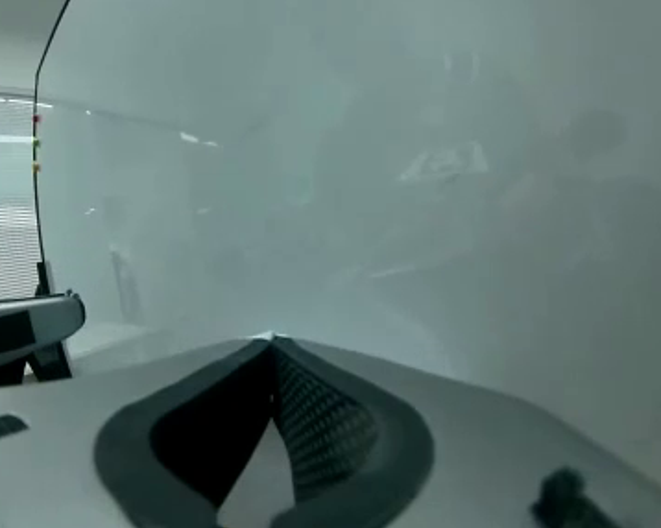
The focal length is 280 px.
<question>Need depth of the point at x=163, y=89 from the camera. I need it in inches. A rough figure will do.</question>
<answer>7 inches</answer>
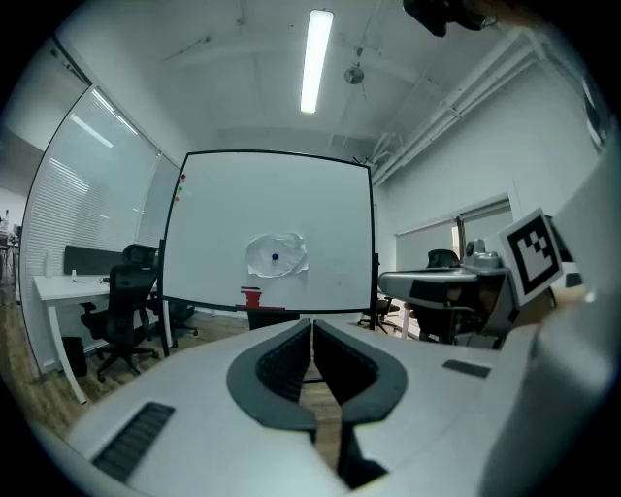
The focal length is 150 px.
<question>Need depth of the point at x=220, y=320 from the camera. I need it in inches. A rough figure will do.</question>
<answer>86 inches</answer>
